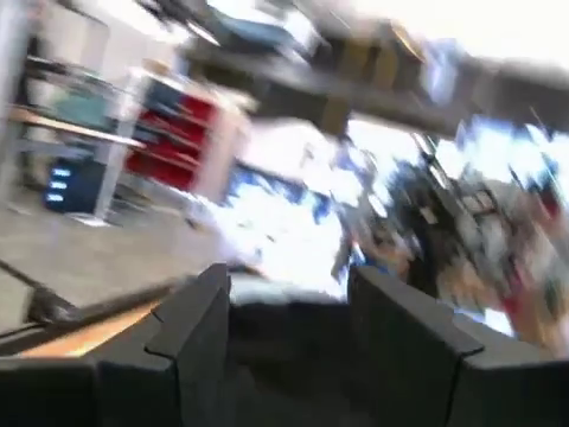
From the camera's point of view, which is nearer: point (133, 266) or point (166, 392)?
Point (166, 392).
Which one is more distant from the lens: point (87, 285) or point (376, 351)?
Point (87, 285).
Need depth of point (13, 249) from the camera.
101.9 in.
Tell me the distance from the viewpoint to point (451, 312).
3.1 in.
